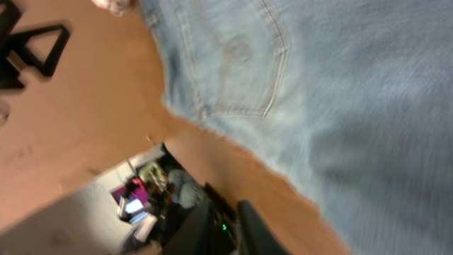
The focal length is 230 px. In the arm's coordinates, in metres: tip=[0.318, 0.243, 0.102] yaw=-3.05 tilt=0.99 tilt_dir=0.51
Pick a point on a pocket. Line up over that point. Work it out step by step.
Pocket: at (241, 25)
Spot straight below the gripper: (355, 120)
Gap right in the image ≈ -0.112 m
Gap up in the image ≈ 0.020 m
Image right, in the arm's axes = (cos(yaw), sin(yaw)) = (cos(-3.05), sin(-3.05)) = (-0.996, -0.091)
Image up, in the arm's axes = (-sin(yaw), cos(yaw)) = (0.091, -0.996)
Move = gap right * image right + gap up * image up = -0.112 * (-0.996, -0.091) + 0.020 * (0.091, -0.996) = (0.113, -0.010) m
Goal = tip + move = (0.318, 0.243) + (0.113, -0.010) = (0.431, 0.233) m
Length of the move = sqrt(0.113^2 + (-0.010)^2) = 0.113 m
Lined up before the move (within 0.02 m)? 0.113 >= 0.02, so no
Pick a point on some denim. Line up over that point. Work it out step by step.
Denim: at (313, 78)
Spot straight below the gripper: (355, 120)
Gap right in the image ≈ -0.039 m
Gap up in the image ≈ 0.007 m
Image right, in the arm's axes = (cos(yaw), sin(yaw)) = (cos(-3.05), sin(-3.05)) = (-0.996, -0.091)
Image up, in the arm's axes = (-sin(yaw), cos(yaw)) = (0.091, -0.996)
Move = gap right * image right + gap up * image up = -0.039 * (-0.996, -0.091) + 0.007 * (0.091, -0.996) = (0.039, -0.003) m
Goal = tip + move = (0.318, 0.243) + (0.039, -0.003) = (0.357, 0.240) m
Length of the move = sqrt(0.039^2 + (-0.003)^2) = 0.039 m
Lined up before the move (within 0.02 m)? 0.039 >= 0.02, so no
